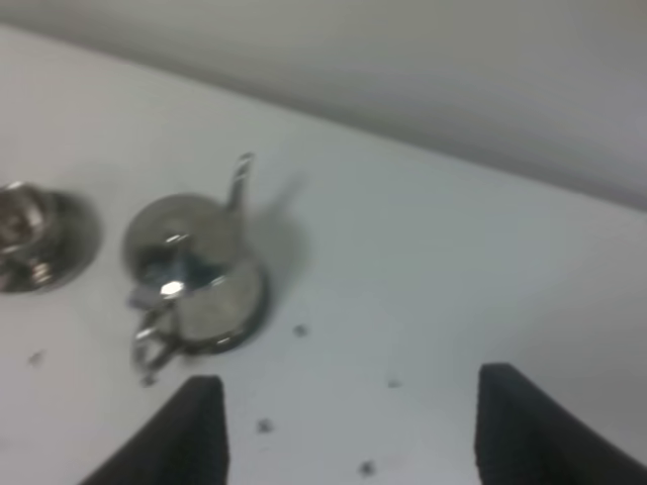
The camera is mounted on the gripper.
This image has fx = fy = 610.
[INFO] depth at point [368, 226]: 19 inches
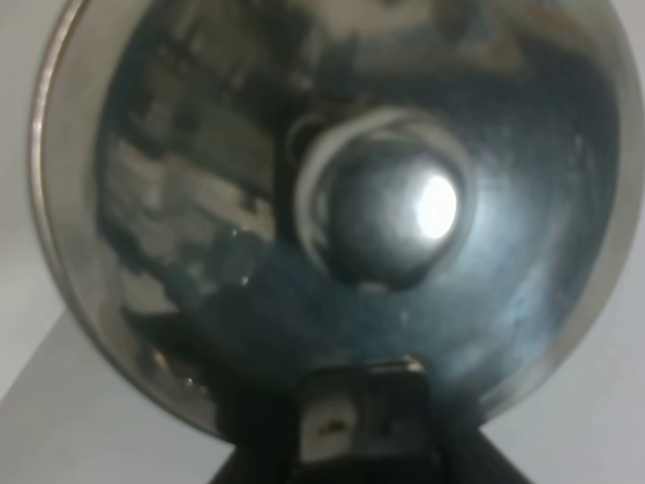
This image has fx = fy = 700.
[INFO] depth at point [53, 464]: 13 inches
